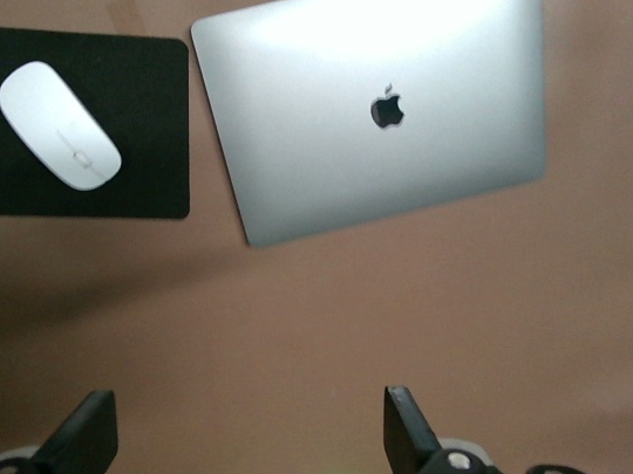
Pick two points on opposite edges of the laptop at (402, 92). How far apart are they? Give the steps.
Real size: about 30.2 cm
Edge pixels: (218, 135), (542, 60)
Apparent size = sqrt((542 - 218)^2 + (135 - 60)^2) = 333 px
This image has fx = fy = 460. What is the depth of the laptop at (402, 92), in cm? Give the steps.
Distance = focal length * real size / apparent size = 460 * 30.2 / 333 = 41.7 cm
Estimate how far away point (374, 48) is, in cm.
39.2
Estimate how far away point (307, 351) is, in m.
0.50
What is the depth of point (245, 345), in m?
0.49
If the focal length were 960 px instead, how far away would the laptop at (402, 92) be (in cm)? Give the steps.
Distance = focal length * real size / apparent size = 960 * 30.2 / 333 = 87.1 cm
